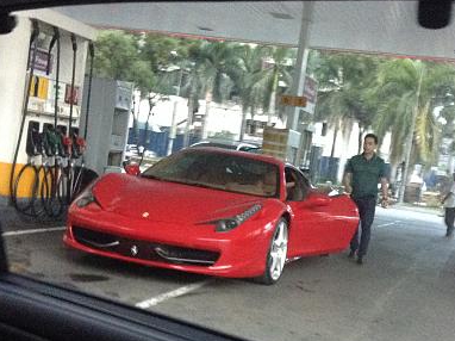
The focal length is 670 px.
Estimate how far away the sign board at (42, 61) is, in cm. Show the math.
Edges: (42, 48), (42, 74)
Real size ~ 34.6 cm
Size in the image = 74 - 48 = 26 px
Distance from the camera = focal length * real size / size in the image = 670 * 34.6 / 26 = 891.6 cm
